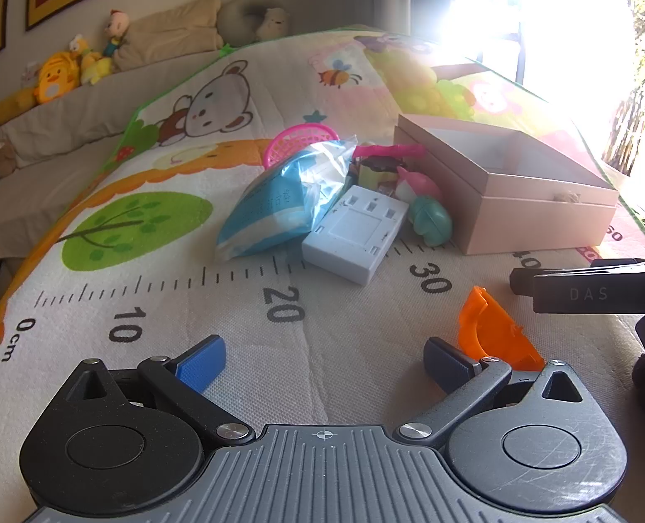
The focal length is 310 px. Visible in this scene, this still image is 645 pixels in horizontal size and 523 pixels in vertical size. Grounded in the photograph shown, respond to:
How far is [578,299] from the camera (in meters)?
0.12

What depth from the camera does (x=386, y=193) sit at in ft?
0.77

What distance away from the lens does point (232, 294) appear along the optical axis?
0.19m

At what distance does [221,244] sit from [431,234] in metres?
0.15

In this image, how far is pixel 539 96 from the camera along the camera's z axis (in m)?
0.45

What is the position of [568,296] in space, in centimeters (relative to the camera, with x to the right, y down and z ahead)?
(13.3, 1.9, 12.8)

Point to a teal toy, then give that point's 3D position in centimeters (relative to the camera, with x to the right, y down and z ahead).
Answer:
(431, 220), at (7.7, -2.9, 21.0)

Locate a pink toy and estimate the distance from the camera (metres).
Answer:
(418, 184), 0.223 metres

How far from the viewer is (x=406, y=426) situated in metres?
0.06

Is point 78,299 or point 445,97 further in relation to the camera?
point 445,97

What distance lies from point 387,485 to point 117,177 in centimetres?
48.4

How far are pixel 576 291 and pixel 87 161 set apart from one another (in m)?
1.10

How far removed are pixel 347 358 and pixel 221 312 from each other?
0.08m

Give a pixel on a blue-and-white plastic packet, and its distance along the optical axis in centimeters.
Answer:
(268,211), 18.6 centimeters

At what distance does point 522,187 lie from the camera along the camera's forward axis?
0.627 feet

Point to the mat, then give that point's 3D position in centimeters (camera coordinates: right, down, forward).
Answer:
(155, 282), at (-11.6, 1.4, 19.3)

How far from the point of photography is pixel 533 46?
175.7cm

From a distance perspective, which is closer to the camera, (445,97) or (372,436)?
(372,436)

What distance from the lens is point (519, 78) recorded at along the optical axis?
203.0 cm

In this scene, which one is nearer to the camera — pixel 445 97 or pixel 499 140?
pixel 499 140

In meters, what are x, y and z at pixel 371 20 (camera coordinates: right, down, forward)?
(0.160, -0.787, 0.773)

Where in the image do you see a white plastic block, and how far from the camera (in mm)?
[355, 235], 201 mm

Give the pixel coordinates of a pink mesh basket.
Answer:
(299, 139)
